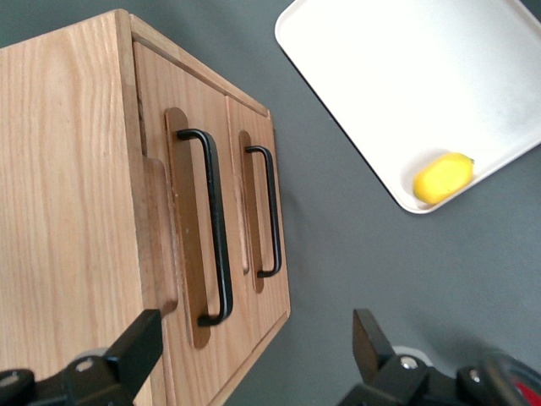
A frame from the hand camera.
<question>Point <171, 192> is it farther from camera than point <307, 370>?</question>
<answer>nope</answer>
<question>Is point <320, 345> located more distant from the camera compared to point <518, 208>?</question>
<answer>yep</answer>
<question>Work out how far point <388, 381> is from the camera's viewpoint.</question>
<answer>about 8.6 centimeters</answer>
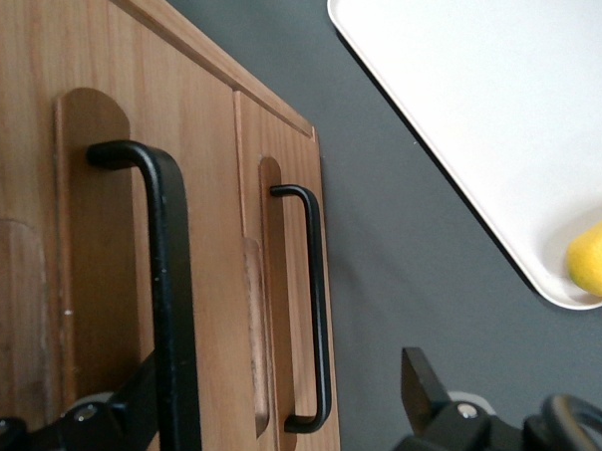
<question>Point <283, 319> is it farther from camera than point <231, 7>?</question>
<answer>nope</answer>
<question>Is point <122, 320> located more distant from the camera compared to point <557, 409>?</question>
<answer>yep</answer>
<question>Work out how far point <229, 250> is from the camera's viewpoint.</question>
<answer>about 21.9 centimeters</answer>
